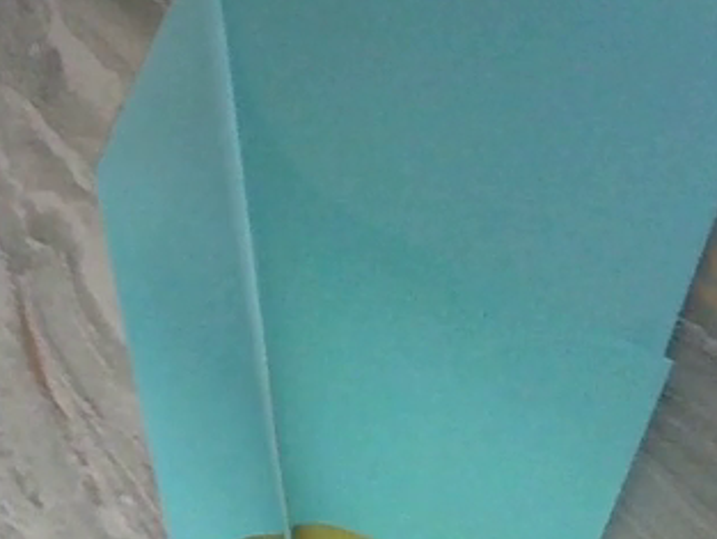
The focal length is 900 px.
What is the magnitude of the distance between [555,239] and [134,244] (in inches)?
2.69

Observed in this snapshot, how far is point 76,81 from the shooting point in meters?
0.16

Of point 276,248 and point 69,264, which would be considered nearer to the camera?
point 276,248

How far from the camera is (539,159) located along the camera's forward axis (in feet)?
0.41

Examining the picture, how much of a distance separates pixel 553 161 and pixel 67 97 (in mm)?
90

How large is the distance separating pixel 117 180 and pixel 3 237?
0.03 meters

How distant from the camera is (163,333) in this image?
14.1 centimetres

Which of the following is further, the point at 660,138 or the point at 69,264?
the point at 69,264

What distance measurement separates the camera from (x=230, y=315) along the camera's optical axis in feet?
0.44

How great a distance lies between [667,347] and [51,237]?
10.2 centimetres

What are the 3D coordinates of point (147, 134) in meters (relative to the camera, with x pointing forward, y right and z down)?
(0.150, -0.036, -0.023)

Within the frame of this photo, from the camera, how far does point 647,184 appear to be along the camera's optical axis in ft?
0.40

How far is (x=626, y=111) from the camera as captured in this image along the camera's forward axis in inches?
4.92

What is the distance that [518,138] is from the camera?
12.6cm

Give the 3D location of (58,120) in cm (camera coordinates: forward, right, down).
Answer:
(16.0, -5.5, -2.8)

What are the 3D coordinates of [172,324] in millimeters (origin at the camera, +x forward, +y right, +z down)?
(140, -29, 9)

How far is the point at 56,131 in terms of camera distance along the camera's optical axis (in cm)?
16.0

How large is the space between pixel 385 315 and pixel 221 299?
0.095 ft

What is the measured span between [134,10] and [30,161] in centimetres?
3.4

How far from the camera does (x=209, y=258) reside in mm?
139
